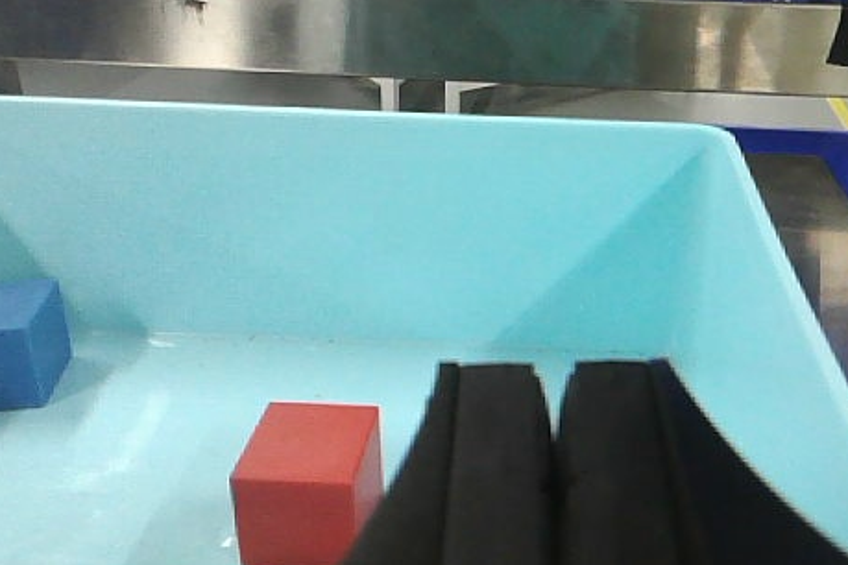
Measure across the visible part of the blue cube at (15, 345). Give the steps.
Real size ≈ 4.7 cm
Opposite edges: (15, 281), (15, 408)
Apparent size = 408 − 281 = 127 px
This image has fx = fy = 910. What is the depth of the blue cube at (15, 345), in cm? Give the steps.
Distance from the camera = focal length × real size ÷ apparent size = 910 × 4.7 ÷ 127 = 33.7 cm
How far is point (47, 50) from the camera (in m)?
0.578
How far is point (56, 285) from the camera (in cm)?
34.9
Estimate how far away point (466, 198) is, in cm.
35.8
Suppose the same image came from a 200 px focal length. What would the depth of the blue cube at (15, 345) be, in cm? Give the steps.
Distance from the camera = focal length × real size ÷ apparent size = 200 × 4.7 ÷ 127 = 7.4 cm
